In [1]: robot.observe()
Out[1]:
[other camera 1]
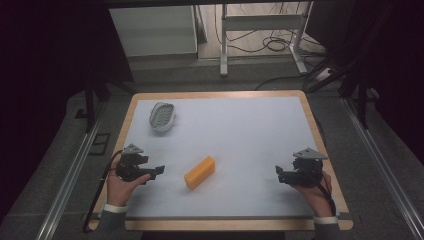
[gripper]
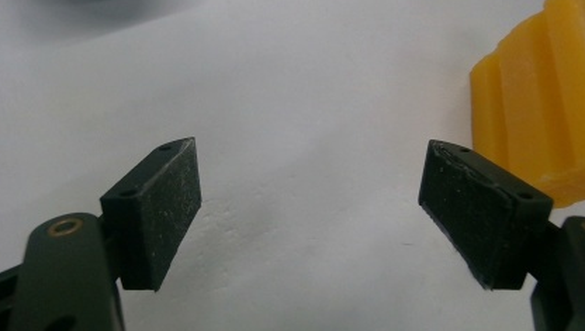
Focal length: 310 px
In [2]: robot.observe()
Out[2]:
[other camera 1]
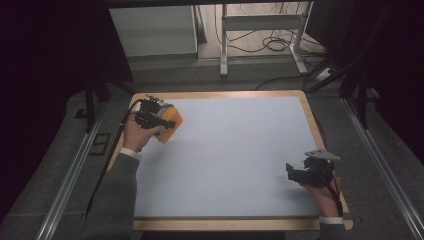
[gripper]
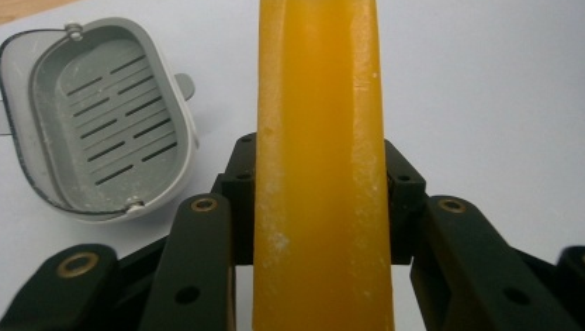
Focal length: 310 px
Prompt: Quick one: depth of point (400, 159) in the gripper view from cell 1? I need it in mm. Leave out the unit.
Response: 175

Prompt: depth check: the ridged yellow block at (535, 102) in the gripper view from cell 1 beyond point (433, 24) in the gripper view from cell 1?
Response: No

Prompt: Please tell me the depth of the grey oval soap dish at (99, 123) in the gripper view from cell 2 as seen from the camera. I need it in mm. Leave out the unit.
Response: 187

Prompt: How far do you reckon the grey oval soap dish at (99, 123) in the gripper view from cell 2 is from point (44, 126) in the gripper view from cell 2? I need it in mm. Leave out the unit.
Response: 29

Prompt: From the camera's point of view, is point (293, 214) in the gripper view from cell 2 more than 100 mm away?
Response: No

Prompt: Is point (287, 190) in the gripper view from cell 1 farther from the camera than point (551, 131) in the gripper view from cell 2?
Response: No

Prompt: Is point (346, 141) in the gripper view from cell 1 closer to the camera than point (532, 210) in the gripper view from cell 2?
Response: Yes

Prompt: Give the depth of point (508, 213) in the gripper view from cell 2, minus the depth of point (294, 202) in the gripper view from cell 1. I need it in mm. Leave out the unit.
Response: 95

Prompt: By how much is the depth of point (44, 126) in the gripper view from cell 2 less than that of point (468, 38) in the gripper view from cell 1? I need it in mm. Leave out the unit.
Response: 53

